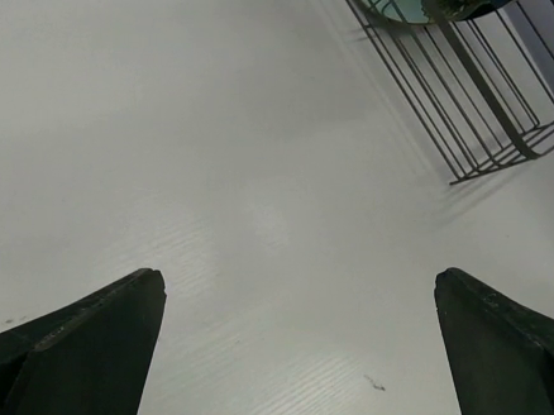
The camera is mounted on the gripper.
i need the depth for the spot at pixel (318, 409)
366 mm
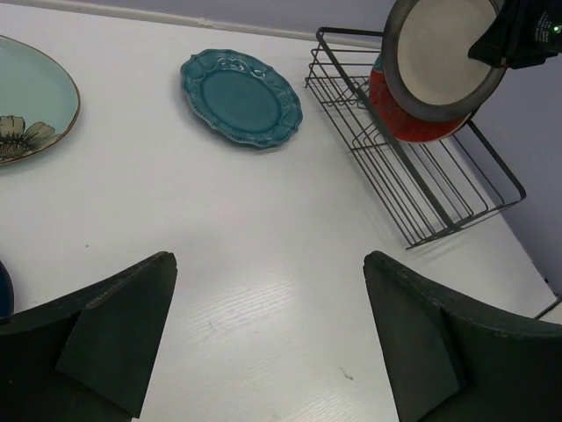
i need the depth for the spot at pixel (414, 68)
567 mm
